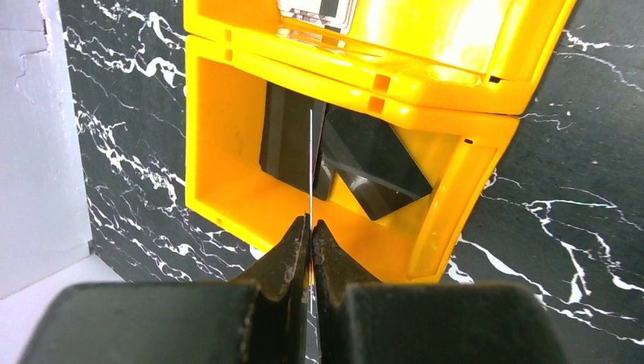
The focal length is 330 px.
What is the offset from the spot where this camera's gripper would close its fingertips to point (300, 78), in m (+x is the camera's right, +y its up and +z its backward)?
(-0.005, 0.069, -0.007)

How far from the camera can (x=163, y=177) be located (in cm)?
39.1

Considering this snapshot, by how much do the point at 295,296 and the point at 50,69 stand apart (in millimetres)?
533

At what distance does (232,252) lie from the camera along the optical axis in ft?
1.209

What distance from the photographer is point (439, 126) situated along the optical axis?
143 millimetres

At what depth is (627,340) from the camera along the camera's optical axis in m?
0.192

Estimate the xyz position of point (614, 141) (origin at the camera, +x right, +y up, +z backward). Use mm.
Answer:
(152, 22, -164)

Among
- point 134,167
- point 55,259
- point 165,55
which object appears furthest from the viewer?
point 55,259

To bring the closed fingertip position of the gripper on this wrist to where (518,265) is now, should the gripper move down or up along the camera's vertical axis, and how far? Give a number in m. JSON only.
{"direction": "down", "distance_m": 0.034}

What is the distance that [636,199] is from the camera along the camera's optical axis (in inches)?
6.60

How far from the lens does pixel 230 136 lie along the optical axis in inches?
9.43

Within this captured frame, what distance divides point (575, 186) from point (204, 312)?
0.214 m

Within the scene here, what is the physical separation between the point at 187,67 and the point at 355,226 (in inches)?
6.10

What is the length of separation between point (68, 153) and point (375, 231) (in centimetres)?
49.9

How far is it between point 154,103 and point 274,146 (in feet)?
0.567

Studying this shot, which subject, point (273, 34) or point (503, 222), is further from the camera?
point (503, 222)

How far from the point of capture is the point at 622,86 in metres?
0.156

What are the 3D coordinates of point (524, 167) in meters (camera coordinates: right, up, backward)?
(0.121, 0.010, -0.189)

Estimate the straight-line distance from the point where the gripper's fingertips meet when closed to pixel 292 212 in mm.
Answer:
97

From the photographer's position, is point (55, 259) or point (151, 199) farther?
point (55, 259)

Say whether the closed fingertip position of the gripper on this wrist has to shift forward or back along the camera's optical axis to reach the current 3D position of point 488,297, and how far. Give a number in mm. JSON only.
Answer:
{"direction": "back", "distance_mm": 117}

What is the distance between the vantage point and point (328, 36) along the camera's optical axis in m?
0.216

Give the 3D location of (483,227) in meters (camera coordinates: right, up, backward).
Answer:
(0.109, -0.028, -0.214)

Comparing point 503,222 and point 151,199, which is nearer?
point 503,222

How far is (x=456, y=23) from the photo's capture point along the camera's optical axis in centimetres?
18.0

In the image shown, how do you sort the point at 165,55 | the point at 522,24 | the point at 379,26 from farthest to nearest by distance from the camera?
the point at 165,55 > the point at 379,26 > the point at 522,24

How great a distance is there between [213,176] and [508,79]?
19.1cm
